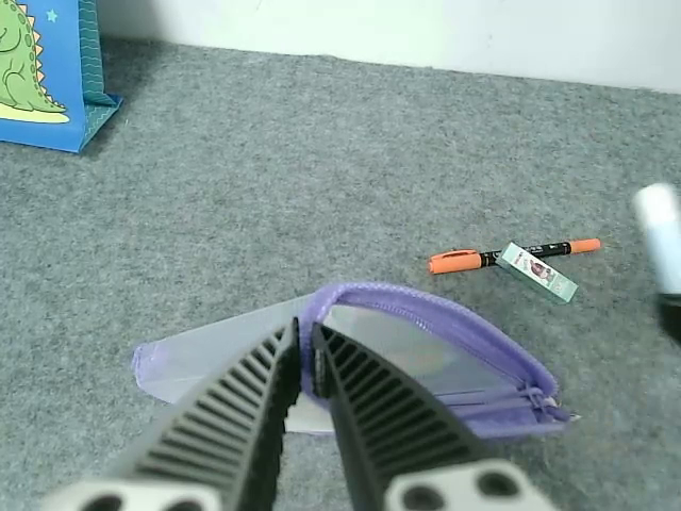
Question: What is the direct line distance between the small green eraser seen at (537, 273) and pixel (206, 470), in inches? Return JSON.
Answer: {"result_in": 11.5}

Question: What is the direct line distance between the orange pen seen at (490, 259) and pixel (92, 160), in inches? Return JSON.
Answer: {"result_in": 11.0}

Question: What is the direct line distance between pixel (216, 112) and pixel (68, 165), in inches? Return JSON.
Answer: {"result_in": 4.1}

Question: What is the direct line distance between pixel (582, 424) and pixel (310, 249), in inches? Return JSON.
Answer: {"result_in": 8.2}

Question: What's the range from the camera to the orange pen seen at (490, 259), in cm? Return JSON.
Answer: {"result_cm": 33.1}

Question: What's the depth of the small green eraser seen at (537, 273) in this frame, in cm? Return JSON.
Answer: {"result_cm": 32.5}

